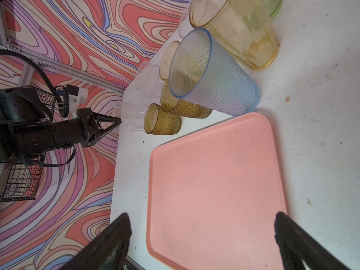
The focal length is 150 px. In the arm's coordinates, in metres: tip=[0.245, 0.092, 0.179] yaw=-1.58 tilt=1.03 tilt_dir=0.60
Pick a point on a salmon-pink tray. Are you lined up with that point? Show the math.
Salmon-pink tray: at (214, 175)
Spot straight below the gripper: (284, 204)
Offset right in the picture: about -0.125 m
Offset up in the picture: about 0.042 m
Picture right, in the arm's axes = (cos(yaw), sin(yaw)) = (cos(-1.58), sin(-1.58)) = (-0.009, -1.000)
Picture up, in the arm's axes = (-sin(yaw), cos(yaw)) = (1.000, -0.009)
Move = offset right * picture right + offset up * picture up = -0.125 * (-0.009, -1.000) + 0.042 * (1.000, -0.009) = (0.043, 0.125) m
Goal = tip + move = (0.245, 0.092) + (0.043, 0.125) = (0.288, 0.217) m
Distance to move = sqrt(0.043^2 + 0.125^2) = 0.132 m
Lined up (within 0.02 m)? 0.132 >= 0.02, so no
